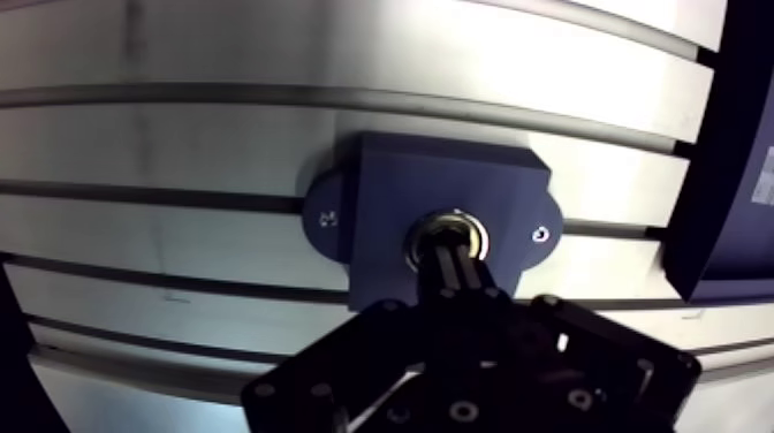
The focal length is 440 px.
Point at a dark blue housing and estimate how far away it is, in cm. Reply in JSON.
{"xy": [461, 184], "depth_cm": 16.5}
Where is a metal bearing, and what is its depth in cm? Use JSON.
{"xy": [447, 217], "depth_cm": 17.0}
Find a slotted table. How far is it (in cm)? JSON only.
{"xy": [230, 53], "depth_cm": 16.0}
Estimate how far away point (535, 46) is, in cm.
16.1
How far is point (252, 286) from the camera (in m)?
0.22
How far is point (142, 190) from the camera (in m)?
0.20
